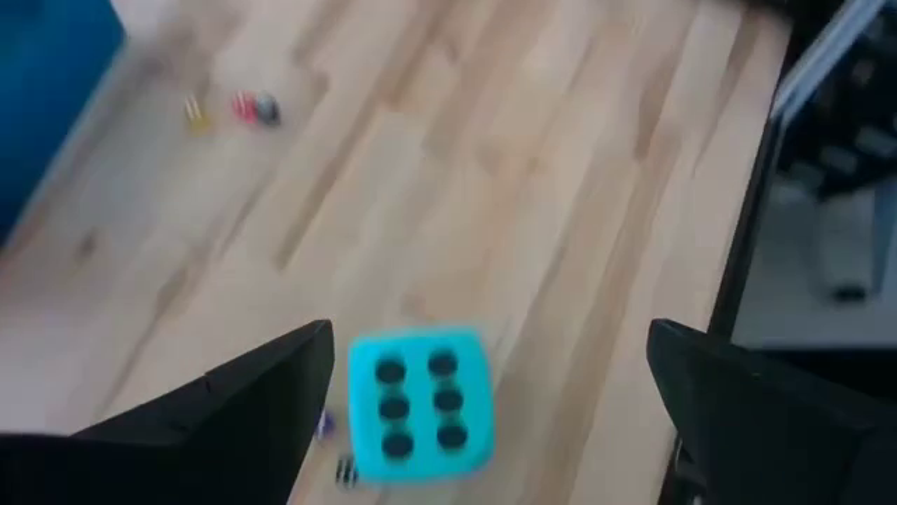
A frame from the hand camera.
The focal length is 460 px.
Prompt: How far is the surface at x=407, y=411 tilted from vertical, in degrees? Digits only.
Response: 89

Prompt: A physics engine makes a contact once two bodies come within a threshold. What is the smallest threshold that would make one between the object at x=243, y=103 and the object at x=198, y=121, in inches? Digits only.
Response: 0.8

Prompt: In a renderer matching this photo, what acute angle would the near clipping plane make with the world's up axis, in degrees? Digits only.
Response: 74

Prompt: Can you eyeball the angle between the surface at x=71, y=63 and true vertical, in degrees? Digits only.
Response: 5

